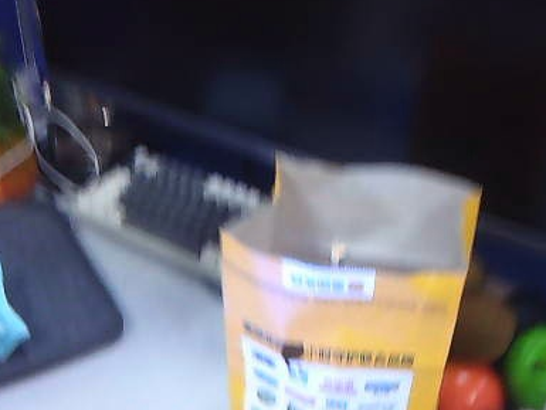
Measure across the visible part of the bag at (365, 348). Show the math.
Real size ~ 14.1 cm
Endpoints: (226, 323), (443, 363)
Size in the image = sqrt((443 - 226)**2 + (363 - 323)**2) = 221 px
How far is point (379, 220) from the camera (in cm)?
46.8
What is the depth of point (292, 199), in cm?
44.8
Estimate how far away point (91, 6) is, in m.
0.693
